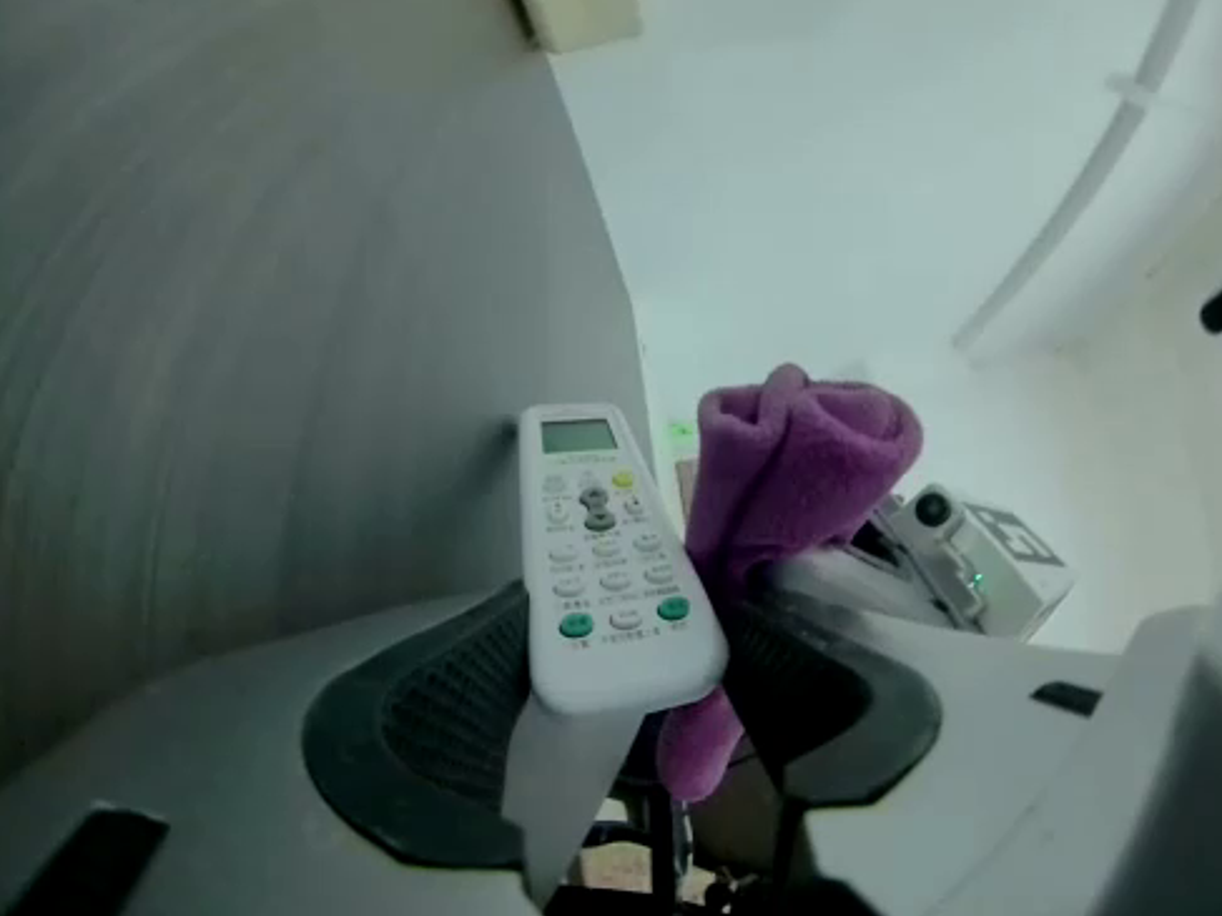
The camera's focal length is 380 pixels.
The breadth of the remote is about 4.3 centimetres.
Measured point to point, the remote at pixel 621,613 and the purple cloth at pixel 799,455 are 5.6 centimetres apart.
